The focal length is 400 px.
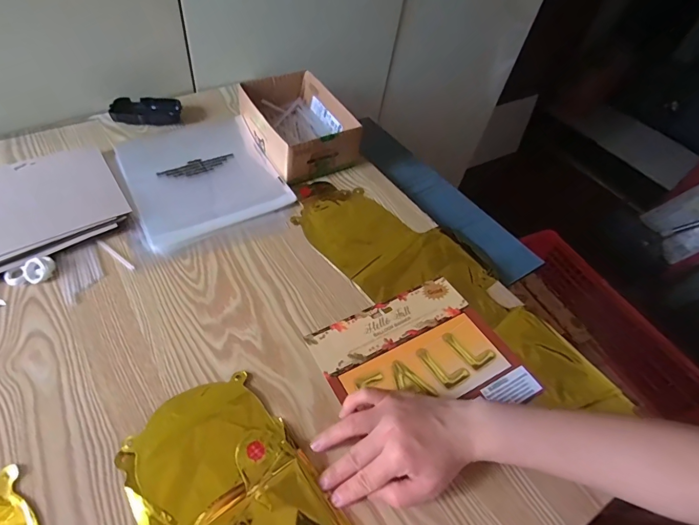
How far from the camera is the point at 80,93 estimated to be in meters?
0.62

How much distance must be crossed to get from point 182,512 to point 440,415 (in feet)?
0.76

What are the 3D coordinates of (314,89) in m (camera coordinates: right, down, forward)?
(-0.061, -0.287, 0.660)

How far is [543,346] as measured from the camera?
476mm

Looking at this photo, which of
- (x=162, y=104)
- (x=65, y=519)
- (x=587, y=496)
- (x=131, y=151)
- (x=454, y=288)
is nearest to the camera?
(x=65, y=519)

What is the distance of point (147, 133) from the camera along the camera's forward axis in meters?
0.63

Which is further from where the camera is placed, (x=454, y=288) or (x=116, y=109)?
(x=116, y=109)

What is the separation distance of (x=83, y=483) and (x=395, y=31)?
3.194 feet

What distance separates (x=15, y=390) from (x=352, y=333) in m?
0.34

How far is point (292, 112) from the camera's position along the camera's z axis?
0.67 metres

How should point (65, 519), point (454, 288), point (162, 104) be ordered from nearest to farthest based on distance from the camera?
point (65, 519), point (454, 288), point (162, 104)

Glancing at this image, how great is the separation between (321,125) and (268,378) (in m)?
0.42

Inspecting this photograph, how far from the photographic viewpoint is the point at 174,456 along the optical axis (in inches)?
13.19

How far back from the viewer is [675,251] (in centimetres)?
185.1

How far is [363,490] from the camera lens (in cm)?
33.5

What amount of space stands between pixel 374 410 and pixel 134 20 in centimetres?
70.6

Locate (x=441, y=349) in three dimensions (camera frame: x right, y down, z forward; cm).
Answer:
(9.8, 9.5, 44.9)

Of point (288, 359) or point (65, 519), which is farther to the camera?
point (288, 359)

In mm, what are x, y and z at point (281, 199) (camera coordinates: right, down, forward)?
(-98, -89, 558)

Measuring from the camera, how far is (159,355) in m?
0.40

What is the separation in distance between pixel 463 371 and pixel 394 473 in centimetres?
14.4

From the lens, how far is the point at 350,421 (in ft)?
1.17
